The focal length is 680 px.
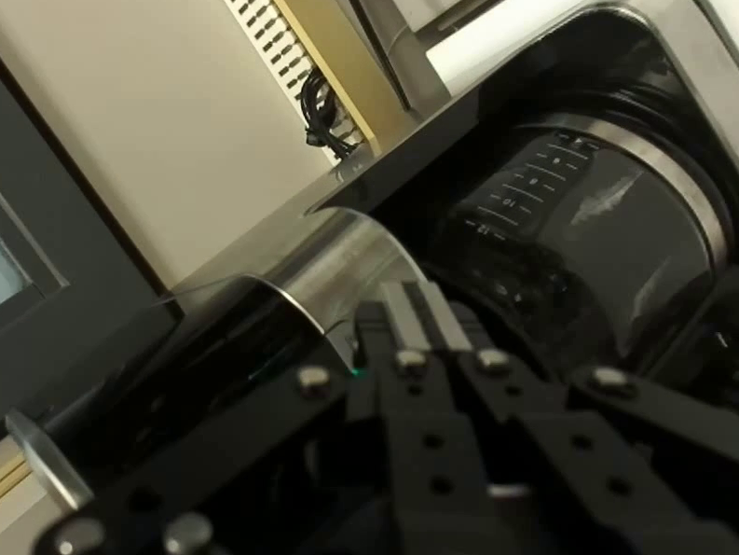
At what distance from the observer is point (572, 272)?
30.1 cm

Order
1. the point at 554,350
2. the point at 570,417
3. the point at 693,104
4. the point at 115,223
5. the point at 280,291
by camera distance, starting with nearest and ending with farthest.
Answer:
the point at 570,417
the point at 280,291
the point at 554,350
the point at 693,104
the point at 115,223

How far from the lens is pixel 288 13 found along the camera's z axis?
58.8 centimetres

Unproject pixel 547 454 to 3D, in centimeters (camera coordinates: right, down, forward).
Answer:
(2.5, 2.5, 10.1)

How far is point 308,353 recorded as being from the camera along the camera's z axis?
0.725ft

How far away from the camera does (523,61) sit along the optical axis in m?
0.367

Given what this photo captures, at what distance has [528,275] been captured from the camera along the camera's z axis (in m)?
0.297

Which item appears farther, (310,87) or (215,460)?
(310,87)

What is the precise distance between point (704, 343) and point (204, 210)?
420 millimetres

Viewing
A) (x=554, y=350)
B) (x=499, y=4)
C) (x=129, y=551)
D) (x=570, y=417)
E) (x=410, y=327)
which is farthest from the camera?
(x=499, y=4)

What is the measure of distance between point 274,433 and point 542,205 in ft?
0.767

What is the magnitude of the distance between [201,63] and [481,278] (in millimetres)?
430

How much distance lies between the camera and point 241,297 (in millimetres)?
224

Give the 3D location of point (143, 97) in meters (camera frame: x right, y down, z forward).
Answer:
(-0.202, -0.161, 0.589)

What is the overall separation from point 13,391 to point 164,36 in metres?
0.337

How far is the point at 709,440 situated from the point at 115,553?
90 mm

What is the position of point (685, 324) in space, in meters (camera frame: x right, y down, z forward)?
(0.137, 0.020, 0.320)

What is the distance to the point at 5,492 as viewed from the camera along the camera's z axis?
44.4 cm

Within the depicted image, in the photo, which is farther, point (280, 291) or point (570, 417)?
point (280, 291)

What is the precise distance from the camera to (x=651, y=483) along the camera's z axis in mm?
96

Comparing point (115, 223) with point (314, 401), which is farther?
point (115, 223)

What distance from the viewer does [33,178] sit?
530 millimetres

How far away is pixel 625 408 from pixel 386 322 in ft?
0.174
